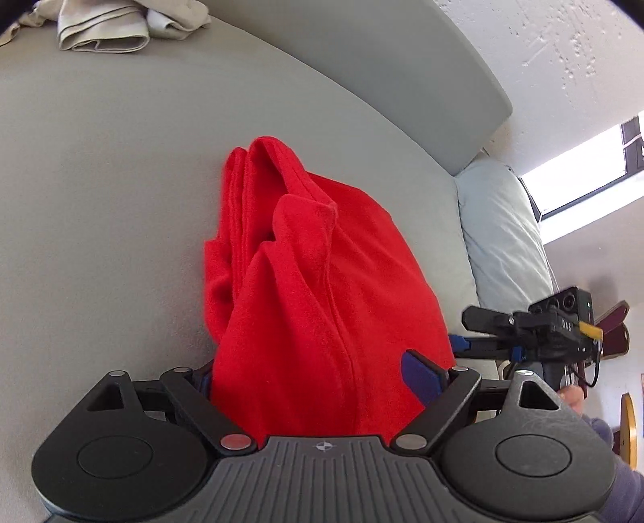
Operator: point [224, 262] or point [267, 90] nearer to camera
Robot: Point [224, 262]
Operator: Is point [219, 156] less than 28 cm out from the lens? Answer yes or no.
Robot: Yes
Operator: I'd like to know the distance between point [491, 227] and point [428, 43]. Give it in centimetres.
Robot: 38.1 cm
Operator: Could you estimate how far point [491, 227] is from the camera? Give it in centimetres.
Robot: 52.9 cm
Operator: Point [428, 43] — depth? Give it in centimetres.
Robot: 39.0 cm
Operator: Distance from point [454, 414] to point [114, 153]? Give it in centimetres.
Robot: 21.9 cm
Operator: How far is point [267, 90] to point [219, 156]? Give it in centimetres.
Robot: 14.0 cm
